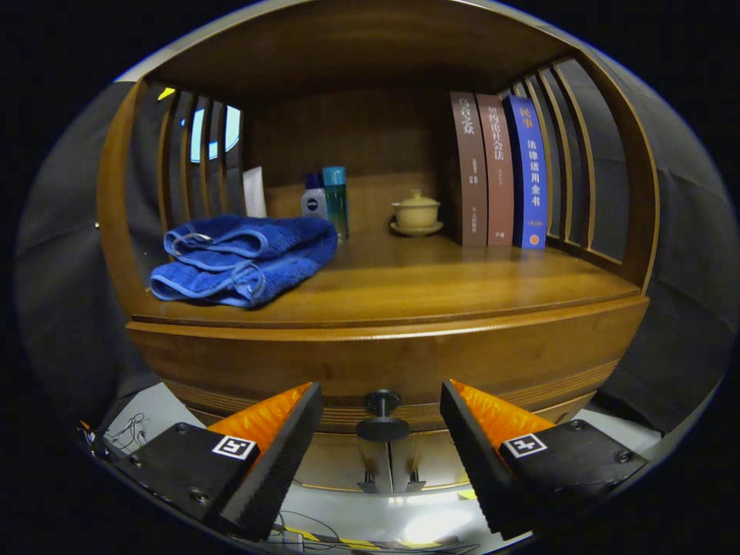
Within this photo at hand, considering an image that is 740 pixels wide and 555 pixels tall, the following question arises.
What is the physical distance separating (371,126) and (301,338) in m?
0.470

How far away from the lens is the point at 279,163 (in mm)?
451

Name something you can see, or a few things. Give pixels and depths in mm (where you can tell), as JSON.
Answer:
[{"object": "folded blue towel", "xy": [245, 258], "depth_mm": 215}, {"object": "drawer knob", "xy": [382, 416]}]

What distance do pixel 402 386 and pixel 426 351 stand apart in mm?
37

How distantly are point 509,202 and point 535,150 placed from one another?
0.102 metres

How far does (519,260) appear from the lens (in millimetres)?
260

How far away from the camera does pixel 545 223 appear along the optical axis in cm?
28.9

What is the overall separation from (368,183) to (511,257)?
0.315m

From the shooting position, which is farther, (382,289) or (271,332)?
(382,289)

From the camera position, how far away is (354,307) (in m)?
0.184

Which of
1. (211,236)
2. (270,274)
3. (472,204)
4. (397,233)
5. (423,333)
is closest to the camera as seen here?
(423,333)

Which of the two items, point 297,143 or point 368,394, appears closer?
point 368,394

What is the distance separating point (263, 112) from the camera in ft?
1.325

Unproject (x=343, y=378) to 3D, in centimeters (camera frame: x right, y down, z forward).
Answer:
(-1.9, 7.9, 16.0)

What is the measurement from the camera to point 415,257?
0.962ft

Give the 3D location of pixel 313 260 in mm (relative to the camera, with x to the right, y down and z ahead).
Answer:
(-62, -22, 271)

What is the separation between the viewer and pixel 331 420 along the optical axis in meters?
0.175

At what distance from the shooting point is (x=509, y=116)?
0.244 m
